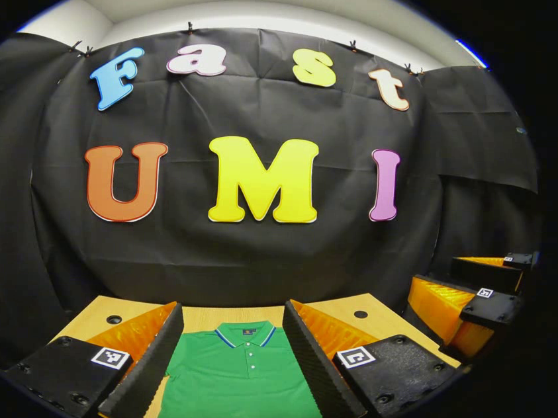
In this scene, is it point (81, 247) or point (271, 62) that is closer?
point (81, 247)

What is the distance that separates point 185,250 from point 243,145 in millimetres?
418

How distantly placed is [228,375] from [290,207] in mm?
554

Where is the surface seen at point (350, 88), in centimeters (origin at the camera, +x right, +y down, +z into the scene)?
(33.6, -58.0, 73.7)

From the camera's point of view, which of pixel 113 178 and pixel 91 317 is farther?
pixel 113 178

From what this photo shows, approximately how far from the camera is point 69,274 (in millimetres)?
458

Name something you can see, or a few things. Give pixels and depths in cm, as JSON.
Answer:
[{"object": "pale wooden table", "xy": [206, 317], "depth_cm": 53.9}]

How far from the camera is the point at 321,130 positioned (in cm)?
70.4

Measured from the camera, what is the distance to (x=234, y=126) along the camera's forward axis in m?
0.63

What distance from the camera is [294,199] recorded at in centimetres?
66.9

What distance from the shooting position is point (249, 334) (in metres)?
0.47

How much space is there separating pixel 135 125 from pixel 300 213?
0.67 meters

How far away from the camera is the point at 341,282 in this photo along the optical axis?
2.428ft

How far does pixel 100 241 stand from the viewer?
508 millimetres

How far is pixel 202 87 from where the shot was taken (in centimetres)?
60.2

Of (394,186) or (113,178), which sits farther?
(394,186)

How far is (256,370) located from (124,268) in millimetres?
542

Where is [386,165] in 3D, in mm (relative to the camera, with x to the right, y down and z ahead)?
(433, -197, 747)
